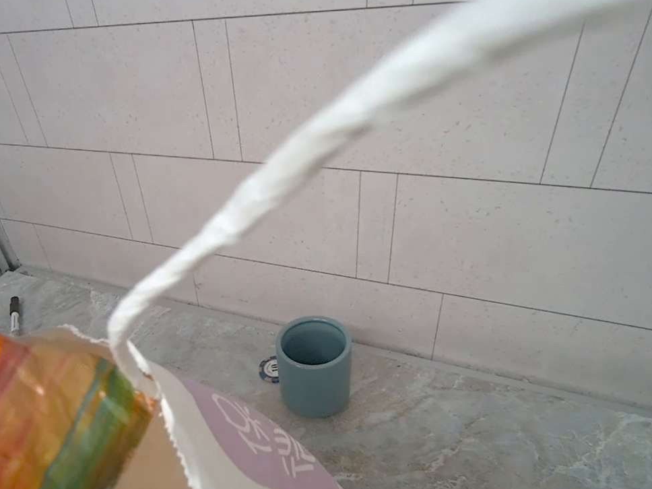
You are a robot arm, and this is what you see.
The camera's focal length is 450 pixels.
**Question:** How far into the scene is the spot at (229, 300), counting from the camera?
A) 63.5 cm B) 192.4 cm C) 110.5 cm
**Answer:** A

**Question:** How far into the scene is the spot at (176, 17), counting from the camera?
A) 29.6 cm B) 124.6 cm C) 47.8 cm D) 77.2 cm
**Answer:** C

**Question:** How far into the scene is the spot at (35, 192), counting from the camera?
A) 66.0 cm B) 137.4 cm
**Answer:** A

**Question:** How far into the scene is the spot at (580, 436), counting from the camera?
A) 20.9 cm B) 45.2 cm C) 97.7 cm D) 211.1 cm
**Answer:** B

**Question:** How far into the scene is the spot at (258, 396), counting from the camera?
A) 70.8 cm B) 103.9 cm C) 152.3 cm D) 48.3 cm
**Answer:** D

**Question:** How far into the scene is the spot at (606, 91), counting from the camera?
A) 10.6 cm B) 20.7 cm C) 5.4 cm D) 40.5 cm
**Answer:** D

